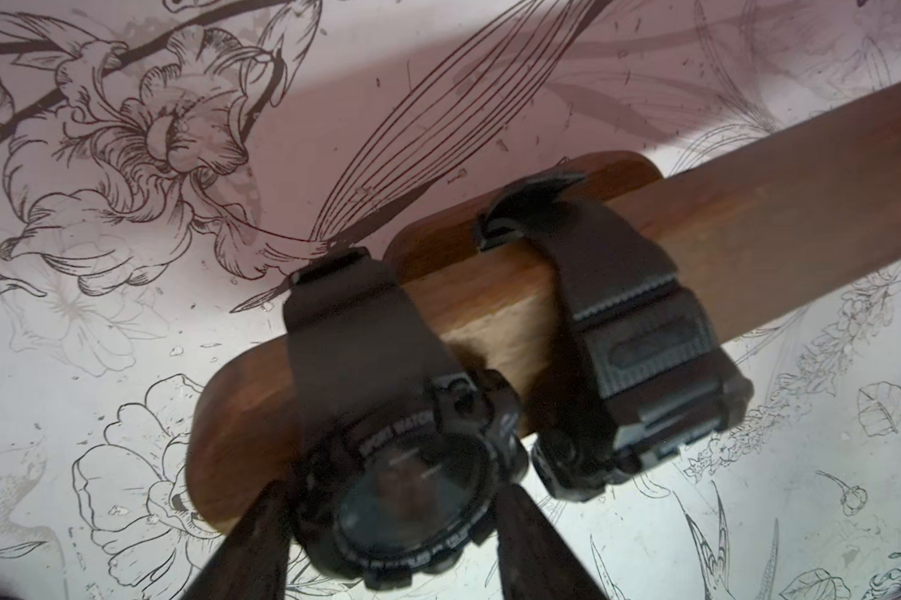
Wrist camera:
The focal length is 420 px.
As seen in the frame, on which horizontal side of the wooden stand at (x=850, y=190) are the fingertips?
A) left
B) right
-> A) left
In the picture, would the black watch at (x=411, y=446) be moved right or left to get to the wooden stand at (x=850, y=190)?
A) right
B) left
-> A) right
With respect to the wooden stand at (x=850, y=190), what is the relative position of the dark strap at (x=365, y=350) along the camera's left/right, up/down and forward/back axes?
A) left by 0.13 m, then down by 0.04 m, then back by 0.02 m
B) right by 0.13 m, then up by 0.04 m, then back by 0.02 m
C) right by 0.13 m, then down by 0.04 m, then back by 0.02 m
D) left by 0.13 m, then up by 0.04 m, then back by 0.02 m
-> A) left by 0.13 m, then down by 0.04 m, then back by 0.02 m
